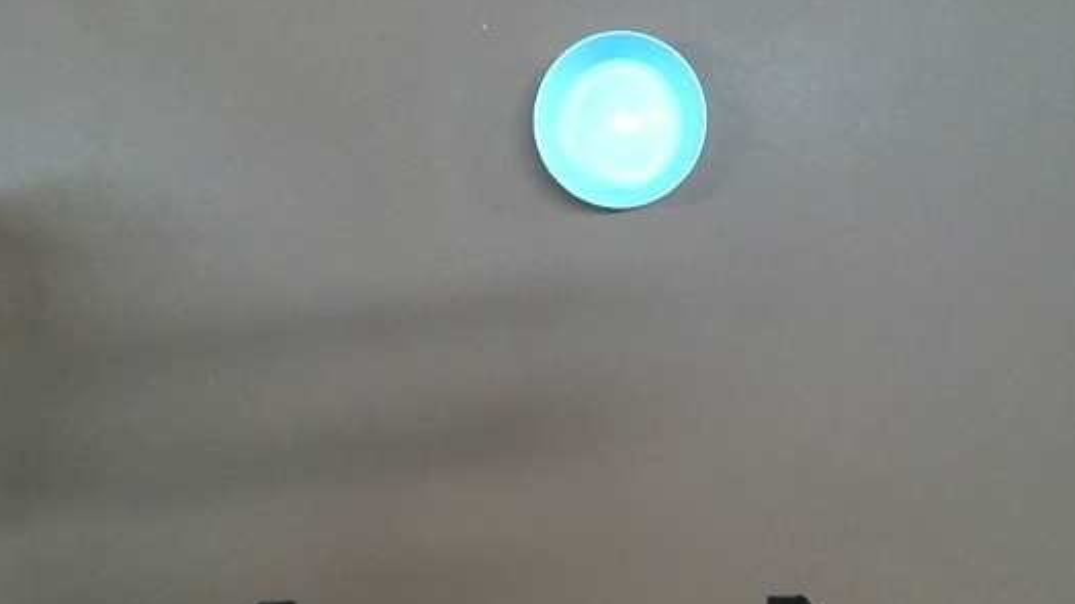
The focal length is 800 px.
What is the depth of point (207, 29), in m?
0.59
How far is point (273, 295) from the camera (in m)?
0.62
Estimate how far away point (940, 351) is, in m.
0.61
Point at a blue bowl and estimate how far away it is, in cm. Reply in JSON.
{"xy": [619, 119], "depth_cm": 58.8}
